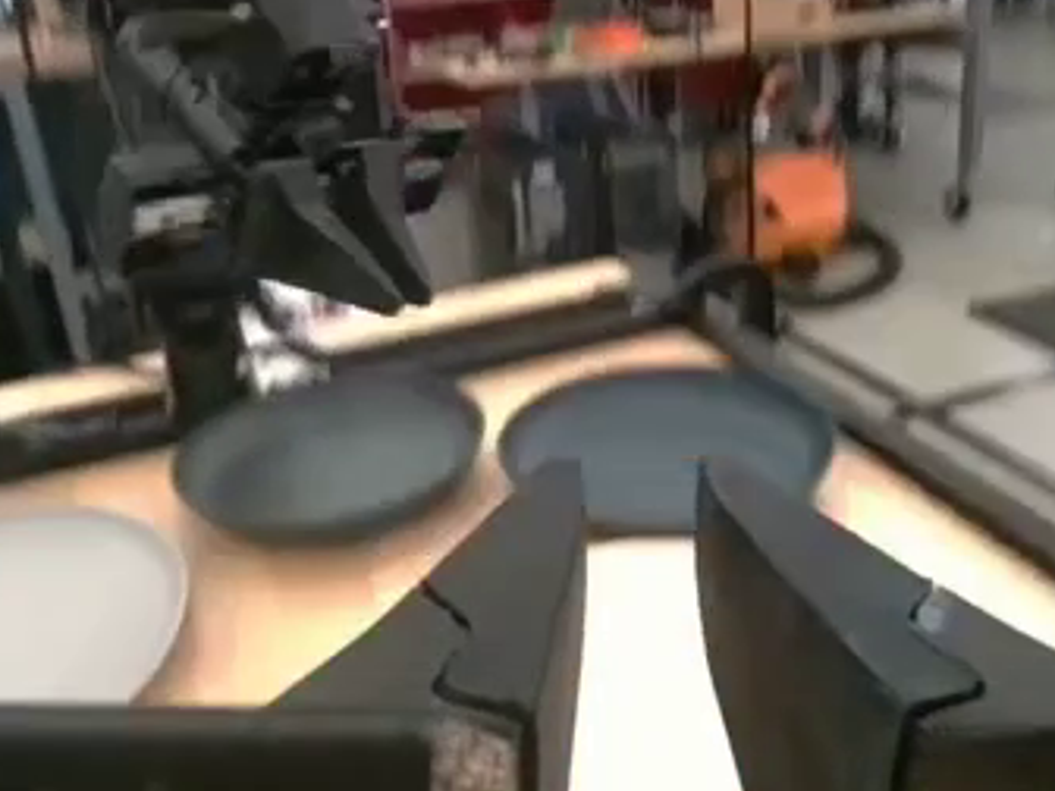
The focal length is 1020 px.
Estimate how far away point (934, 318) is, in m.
2.64
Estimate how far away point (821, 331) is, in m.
2.62
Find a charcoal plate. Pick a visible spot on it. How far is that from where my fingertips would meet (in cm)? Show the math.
Where the fingertips would meet: pixel (633, 492), depth ≈ 10.9 cm
Charcoal plate: pixel (328, 450), depth ≈ 62.1 cm
Ahead = object depth - fingertip depth = 62.1 - 10.9 = 51.2 cm
Right of the fingertips ≈ -13.7 cm
Down from the fingertips ≈ 6.1 cm
Straight-line distance = √(ahead² + right² + down²) = √(51.2² + (-13.7)² + 6.1²) = 53.4 cm
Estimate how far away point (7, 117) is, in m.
2.28
